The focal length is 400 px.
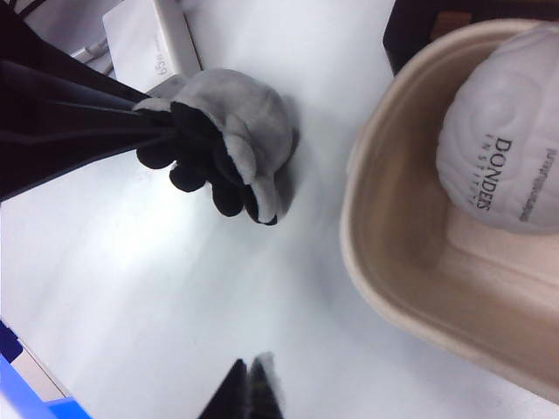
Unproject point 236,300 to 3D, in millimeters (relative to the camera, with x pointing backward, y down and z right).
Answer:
(-224, 52, -27)

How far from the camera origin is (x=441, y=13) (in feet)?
0.546

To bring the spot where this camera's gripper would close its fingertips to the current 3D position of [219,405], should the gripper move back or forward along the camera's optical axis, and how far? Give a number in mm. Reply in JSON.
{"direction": "back", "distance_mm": 19}

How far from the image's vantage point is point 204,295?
0.233m

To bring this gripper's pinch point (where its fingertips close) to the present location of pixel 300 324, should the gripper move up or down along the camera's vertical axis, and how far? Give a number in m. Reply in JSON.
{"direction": "down", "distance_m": 0.023}

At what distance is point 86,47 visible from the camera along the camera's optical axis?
0.943ft

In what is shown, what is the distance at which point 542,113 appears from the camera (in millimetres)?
114

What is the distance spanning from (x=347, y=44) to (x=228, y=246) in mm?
130

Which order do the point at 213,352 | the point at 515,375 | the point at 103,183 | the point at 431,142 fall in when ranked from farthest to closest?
1. the point at 103,183
2. the point at 213,352
3. the point at 431,142
4. the point at 515,375

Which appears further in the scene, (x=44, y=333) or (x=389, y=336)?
(x=44, y=333)

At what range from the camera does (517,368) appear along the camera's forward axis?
0.125 meters

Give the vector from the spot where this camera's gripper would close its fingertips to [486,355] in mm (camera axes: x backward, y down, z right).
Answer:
(-34, 11, 75)

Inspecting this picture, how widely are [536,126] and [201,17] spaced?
0.711 ft

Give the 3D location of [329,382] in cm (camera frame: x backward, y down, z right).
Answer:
(-19.8, 8.7, 2.2)

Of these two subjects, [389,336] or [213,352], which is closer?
[389,336]

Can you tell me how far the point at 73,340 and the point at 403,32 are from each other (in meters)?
0.272

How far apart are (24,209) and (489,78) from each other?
32.2 cm

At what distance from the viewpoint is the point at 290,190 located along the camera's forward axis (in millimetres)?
220

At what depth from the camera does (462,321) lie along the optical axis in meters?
0.147

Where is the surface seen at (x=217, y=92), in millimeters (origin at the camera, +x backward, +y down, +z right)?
(-179, -52, -30)

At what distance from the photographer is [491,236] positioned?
0.174 metres

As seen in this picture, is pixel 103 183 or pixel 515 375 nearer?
pixel 515 375

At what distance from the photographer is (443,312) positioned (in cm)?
15.0

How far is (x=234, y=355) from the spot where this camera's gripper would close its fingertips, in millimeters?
134

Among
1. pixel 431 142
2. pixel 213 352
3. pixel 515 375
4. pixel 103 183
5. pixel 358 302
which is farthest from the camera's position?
pixel 103 183

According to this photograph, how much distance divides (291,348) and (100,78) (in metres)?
0.158

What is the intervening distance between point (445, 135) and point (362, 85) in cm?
7.9
